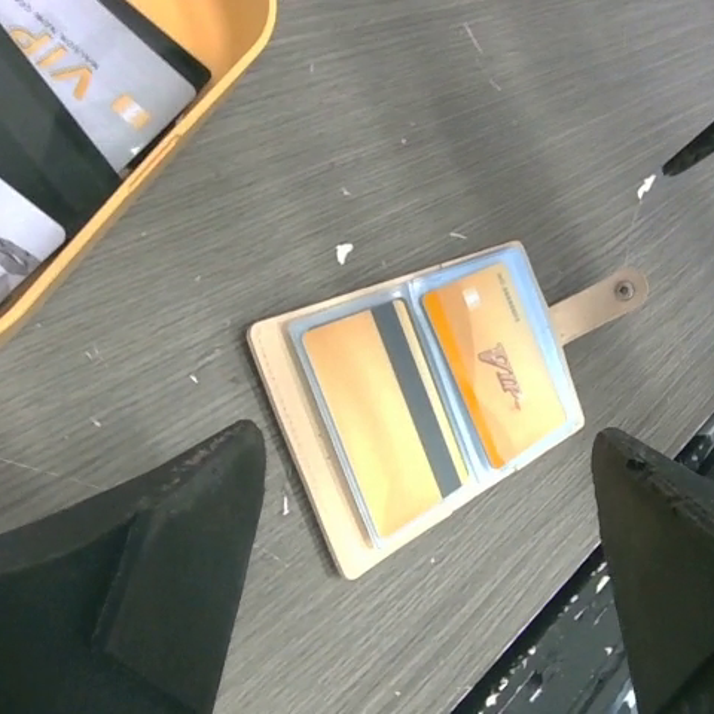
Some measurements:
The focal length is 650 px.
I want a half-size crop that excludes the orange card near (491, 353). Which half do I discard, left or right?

Right

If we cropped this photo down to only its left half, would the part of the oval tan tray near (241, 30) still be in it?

Yes

